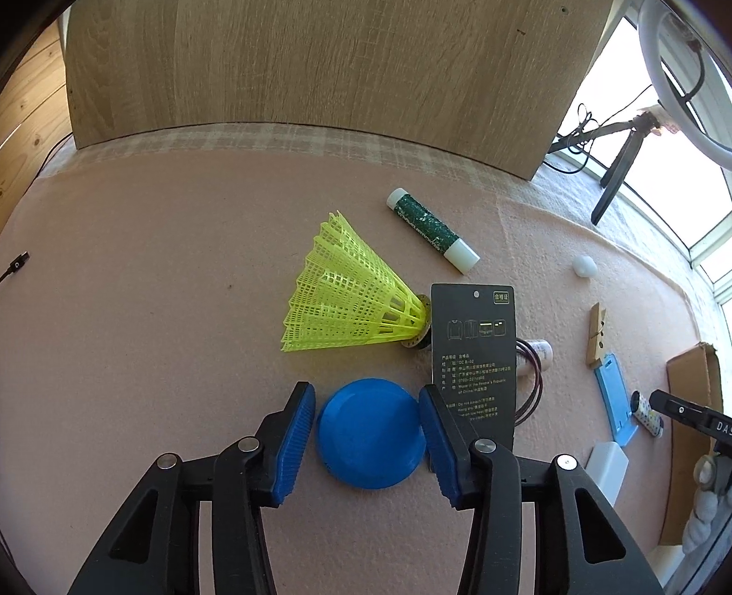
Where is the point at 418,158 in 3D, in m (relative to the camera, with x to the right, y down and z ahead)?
(0.046, -0.125, 0.232)

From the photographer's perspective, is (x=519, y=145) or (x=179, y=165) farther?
(x=519, y=145)

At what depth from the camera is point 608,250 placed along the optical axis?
0.253m

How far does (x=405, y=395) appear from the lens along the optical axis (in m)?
0.120

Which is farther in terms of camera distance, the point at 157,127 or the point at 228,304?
the point at 157,127

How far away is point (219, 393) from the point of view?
116mm

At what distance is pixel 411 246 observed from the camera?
0.178m

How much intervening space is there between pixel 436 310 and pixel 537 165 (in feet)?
0.819

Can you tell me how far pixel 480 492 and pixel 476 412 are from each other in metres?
0.069

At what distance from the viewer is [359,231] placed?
175 mm

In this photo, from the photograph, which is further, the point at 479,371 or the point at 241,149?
the point at 241,149

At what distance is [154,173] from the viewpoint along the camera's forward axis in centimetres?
17.1

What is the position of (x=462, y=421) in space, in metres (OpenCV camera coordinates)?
(0.035, 0.044, 0.092)

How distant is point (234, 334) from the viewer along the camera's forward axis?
0.428 feet

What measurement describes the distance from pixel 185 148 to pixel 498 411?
301mm

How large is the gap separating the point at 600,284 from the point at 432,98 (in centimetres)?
23.8

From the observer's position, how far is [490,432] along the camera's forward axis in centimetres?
12.4
